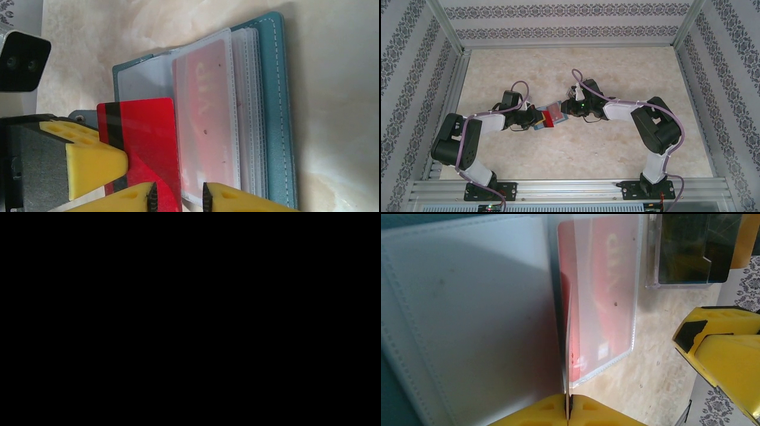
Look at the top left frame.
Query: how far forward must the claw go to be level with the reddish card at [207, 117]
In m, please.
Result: It's 0.048 m.
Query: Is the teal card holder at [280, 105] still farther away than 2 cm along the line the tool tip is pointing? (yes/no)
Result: yes
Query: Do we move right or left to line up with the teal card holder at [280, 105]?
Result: right
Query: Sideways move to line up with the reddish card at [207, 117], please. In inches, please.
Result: Estimate: 0.6 in right.
